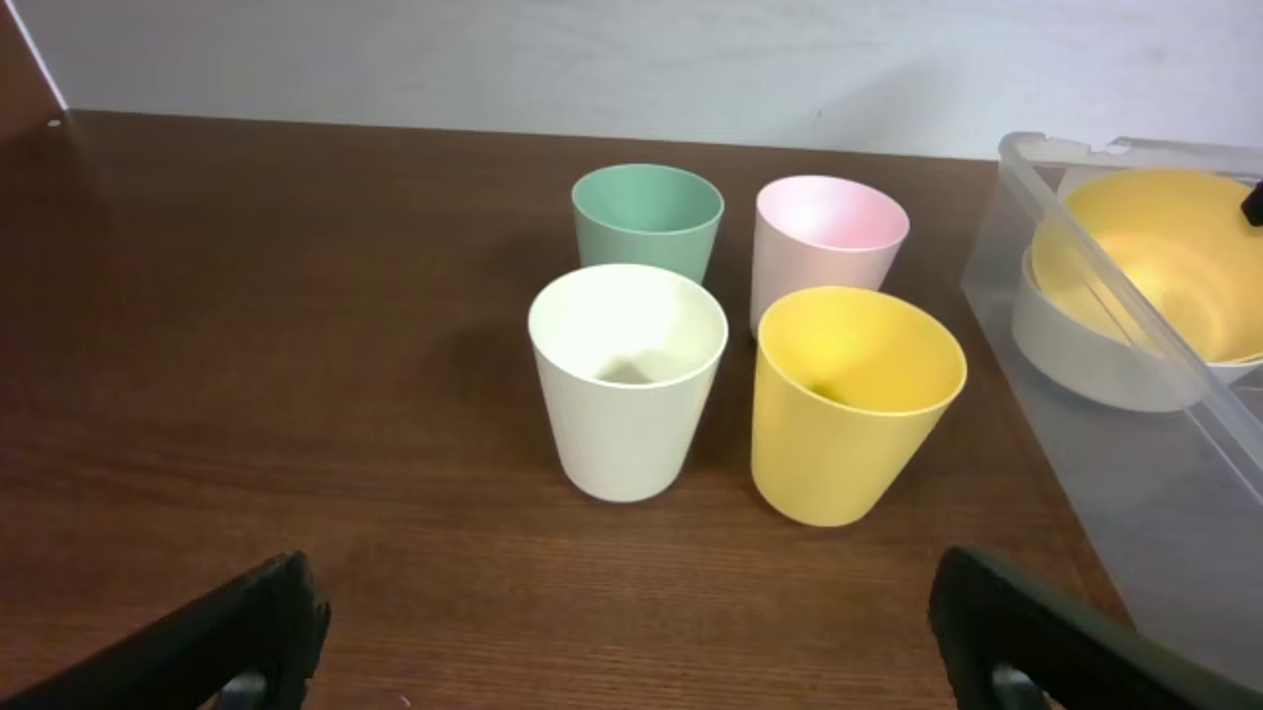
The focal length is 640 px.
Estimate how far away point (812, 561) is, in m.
0.270
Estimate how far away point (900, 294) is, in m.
0.422
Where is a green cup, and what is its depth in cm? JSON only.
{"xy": [646, 206], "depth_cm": 36.6}
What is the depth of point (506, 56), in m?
0.562
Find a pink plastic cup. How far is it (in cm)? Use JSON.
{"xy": [831, 225], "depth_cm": 36.0}
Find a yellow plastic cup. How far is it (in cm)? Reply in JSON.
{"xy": [861, 361], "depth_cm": 28.7}
